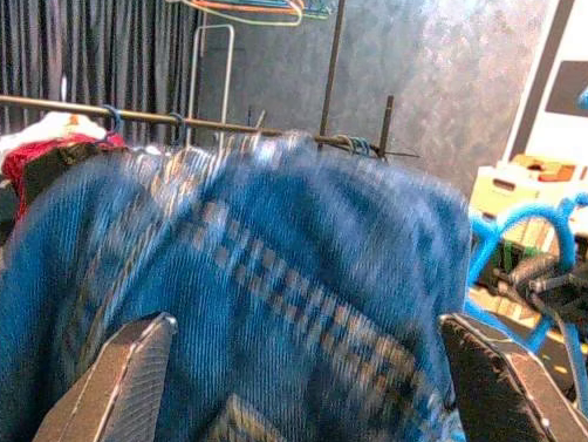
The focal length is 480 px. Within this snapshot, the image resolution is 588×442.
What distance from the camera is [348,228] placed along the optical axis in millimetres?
128

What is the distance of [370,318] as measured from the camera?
121mm

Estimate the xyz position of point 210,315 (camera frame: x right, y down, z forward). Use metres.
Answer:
(-0.021, 0.024, 0.118)

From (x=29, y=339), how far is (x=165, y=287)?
3.6 cm

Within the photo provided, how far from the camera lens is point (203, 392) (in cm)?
11.5

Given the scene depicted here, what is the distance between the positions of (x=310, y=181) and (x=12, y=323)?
85 millimetres

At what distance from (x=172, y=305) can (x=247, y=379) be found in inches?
1.04

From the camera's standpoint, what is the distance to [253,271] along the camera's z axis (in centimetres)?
12.4

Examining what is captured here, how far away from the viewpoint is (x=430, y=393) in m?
0.12

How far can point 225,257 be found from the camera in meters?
0.12

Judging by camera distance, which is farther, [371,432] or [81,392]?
[371,432]

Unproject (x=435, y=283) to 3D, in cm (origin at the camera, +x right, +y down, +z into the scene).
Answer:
(3.9, 1.8, 13.5)

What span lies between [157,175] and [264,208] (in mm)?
30

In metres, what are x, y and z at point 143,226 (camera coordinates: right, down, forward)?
(-0.038, 0.002, 0.119)

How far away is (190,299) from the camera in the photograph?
0.388 ft

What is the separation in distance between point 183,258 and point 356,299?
0.150 feet

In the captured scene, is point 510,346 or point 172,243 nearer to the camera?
point 510,346

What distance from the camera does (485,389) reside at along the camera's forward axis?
0.290 ft

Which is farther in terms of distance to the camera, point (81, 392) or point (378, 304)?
point (378, 304)

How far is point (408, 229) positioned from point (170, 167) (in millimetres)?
68

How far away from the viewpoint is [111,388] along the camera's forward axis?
0.244 feet
